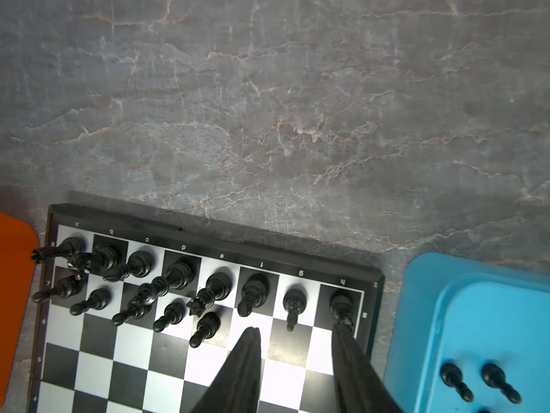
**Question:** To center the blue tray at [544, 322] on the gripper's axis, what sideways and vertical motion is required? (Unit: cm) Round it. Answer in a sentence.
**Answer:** It's 19 cm to the right and 6 cm down in the gripper's frame.

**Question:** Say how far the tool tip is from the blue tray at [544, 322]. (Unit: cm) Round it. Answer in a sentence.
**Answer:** I'd put it at 21 cm.

